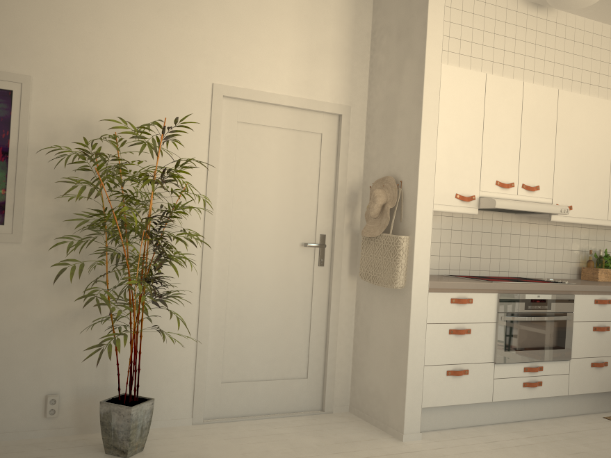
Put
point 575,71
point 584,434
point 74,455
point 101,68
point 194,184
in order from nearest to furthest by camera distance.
point 74,455 → point 101,68 → point 194,184 → point 584,434 → point 575,71

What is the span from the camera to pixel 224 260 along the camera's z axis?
3.75 metres

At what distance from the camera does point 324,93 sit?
4001mm

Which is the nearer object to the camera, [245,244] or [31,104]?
[31,104]

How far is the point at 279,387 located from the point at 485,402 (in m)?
1.33

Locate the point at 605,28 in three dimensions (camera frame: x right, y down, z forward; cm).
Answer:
(228, -152, 471)

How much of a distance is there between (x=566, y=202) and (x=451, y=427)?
1.87 meters

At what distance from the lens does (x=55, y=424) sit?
130 inches

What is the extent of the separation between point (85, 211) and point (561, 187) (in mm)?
3286

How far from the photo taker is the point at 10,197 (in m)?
3.17

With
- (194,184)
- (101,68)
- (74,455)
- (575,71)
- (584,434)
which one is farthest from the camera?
(575,71)

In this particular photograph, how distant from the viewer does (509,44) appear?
4.28 m

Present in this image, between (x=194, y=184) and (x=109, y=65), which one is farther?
(x=194, y=184)

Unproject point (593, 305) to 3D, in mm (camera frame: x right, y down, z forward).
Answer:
(2029, 538, 4370)

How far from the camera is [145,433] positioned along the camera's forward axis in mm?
3160

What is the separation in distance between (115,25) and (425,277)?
7.44 ft

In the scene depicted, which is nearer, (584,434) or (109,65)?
(109,65)

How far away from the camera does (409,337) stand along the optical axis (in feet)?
11.8

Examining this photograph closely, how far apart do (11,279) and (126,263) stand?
0.70m

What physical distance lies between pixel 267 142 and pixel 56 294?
1526mm

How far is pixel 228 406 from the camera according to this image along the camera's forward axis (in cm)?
378

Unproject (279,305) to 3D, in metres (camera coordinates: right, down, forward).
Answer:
(-0.17, 0.49, 3.93)

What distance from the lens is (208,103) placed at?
12.0 ft
